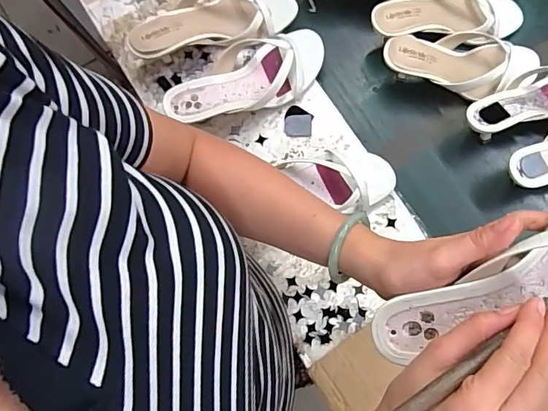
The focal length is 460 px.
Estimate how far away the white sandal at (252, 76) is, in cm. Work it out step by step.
Opposite edges: (163, 96), (324, 58)
True span: about 22.8 cm
Apparent span = sqrt((324 - 163)^2 + (96 - 58)^2) = 165 px
Depth = focal length * true span / apparent span = 460 * 22.8 / 165 = 63.6 cm
